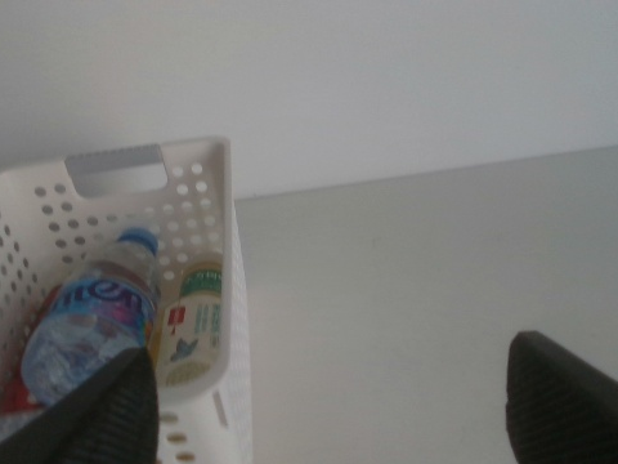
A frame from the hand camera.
What's the depth to the spot at (223, 416)? Give it in centimeters. Digits only.

25.3

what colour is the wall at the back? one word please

white

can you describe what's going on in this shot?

a white plastic basket with round holes sits on the left of a plain pale surface, holding a clear bottle with a blue cap and a smaller yellowish bottle with a green top. the rest of the surface is empty, with a bare wall behind it. two dark, blurry gripper fingers poke in at the bottom corners.

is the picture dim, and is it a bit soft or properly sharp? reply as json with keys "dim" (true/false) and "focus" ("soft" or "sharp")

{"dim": true, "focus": "soft"}

Work out whether the tea bottle at (192, 328) or the point at (209, 205) is the more distant one.

point at (209, 205)

